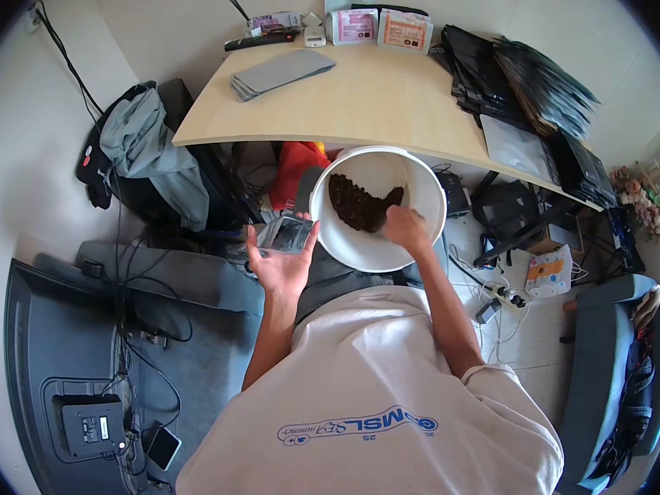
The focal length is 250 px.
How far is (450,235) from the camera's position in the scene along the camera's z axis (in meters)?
1.101

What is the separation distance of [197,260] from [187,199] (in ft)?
0.827

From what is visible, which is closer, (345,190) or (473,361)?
(473,361)

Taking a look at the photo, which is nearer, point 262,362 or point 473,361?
point 473,361

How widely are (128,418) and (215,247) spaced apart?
0.695 meters

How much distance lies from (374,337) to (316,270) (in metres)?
0.189

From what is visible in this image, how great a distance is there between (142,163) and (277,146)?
24.12 inches

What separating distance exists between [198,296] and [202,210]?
0.329m

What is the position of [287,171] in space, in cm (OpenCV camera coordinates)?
(-17.2, -30.6, 98.5)

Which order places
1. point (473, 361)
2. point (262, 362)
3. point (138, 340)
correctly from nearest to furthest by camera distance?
point (473, 361), point (262, 362), point (138, 340)

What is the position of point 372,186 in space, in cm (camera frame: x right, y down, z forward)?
(11.0, -16.0, 64.3)

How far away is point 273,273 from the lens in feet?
1.234

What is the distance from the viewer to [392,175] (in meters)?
0.636

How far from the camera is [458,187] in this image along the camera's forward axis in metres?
1.102

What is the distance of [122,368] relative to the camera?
455 millimetres

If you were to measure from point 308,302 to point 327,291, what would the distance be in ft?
0.139

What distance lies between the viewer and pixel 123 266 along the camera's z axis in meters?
0.509

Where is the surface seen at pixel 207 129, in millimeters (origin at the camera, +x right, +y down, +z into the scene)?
(-226, -222, 395)

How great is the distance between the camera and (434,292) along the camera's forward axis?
381 millimetres

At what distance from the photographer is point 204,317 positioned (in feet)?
1.867

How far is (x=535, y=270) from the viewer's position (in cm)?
99.0

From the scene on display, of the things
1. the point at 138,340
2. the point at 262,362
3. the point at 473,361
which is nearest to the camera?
the point at 473,361
